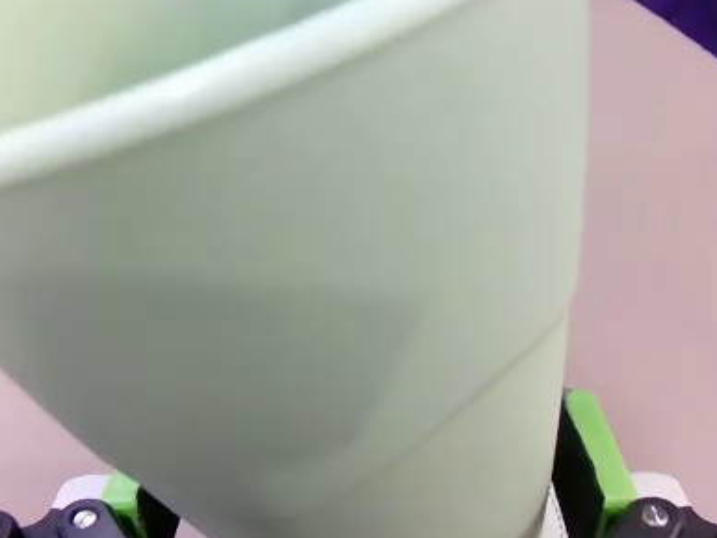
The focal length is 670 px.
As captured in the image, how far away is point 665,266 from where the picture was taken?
0.212 m

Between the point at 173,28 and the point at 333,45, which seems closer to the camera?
the point at 333,45

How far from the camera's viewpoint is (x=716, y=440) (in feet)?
0.541

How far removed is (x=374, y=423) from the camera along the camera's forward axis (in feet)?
0.219

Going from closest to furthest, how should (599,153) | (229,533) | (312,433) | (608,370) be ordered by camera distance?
1. (312,433)
2. (229,533)
3. (608,370)
4. (599,153)

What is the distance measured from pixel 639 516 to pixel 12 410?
0.234m

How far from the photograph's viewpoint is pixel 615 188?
24.5 centimetres

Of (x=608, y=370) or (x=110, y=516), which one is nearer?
(x=110, y=516)

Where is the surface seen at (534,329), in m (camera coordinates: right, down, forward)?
(0.019, 0.007, 0.070)

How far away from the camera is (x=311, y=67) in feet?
0.140

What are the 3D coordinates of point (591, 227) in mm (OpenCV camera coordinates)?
(84, -14, 234)

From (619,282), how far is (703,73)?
5.66 inches

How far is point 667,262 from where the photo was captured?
213mm

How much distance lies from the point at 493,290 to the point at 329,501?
0.111 feet

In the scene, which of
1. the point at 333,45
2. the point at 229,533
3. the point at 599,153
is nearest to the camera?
the point at 333,45

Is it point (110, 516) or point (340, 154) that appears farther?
point (110, 516)

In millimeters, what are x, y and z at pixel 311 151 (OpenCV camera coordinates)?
(-3, -8, 47)

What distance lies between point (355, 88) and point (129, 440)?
4.7 cm

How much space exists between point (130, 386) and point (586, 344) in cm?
16.7

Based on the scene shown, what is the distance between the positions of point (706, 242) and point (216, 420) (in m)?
0.203

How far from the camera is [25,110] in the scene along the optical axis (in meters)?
0.085

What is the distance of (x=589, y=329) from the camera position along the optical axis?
0.204m

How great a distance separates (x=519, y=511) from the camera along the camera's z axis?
10.0cm
